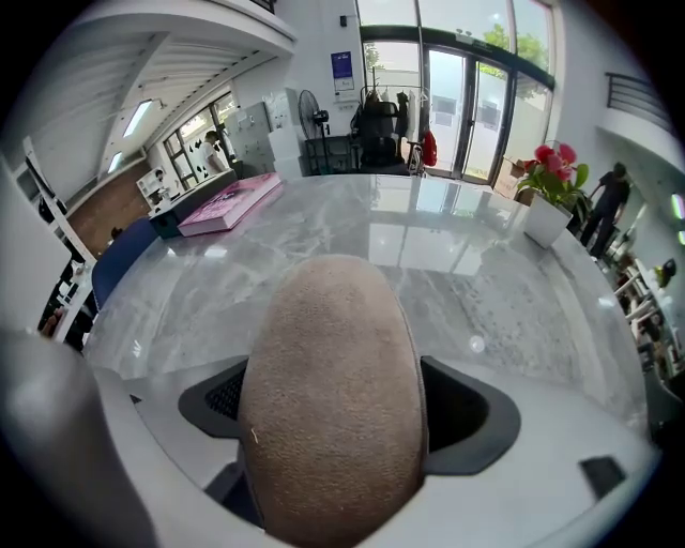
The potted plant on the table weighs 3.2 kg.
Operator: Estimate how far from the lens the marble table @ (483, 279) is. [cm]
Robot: 12.0cm.
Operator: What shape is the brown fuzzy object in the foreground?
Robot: It is a long, rounded oval.
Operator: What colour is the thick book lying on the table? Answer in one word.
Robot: Pink
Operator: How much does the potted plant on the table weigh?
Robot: It weighs 3.2 kg.
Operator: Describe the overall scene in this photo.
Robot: A wide fisheye view looks across a shiny marble-patterned table in a bright indoor space with tall glass doors at the back. A book and a potted plant with flowers sit on the table, and a brown fuzzy object is held close to the camera. A standing fan, an office chair and a person in dark clothes can be seen beyond the table.
